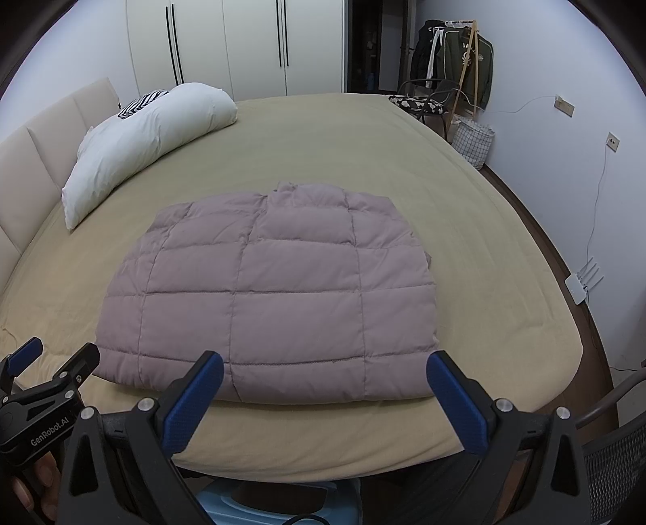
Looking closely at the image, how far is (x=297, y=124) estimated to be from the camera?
32.36 inches

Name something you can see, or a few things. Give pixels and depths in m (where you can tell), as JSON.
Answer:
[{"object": "chair", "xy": [424, 101], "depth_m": 1.490}, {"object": "clothes rack", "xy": [476, 57]}, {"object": "checked hamper", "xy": [472, 141], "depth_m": 1.487}]

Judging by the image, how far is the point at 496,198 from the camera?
0.519 metres

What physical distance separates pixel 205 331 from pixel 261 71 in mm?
2188

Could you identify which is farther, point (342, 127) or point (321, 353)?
point (342, 127)

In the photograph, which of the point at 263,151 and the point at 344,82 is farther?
the point at 344,82

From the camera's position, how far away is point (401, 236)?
34.1 cm

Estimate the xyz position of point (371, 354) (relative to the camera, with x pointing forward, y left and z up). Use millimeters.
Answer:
(252, -51, -80)

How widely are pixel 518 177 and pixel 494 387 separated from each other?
187.1cm

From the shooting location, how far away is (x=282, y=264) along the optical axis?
0.965 feet

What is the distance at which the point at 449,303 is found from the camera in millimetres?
325

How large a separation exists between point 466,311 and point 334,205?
254 millimetres

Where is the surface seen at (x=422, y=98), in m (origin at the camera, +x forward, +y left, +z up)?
(1.562, -0.840, 1.529)

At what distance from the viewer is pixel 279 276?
0.286m

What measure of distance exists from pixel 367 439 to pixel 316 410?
0.069 metres

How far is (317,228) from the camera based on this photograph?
0.327 metres

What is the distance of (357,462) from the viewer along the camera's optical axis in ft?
0.744

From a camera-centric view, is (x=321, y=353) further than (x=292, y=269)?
No
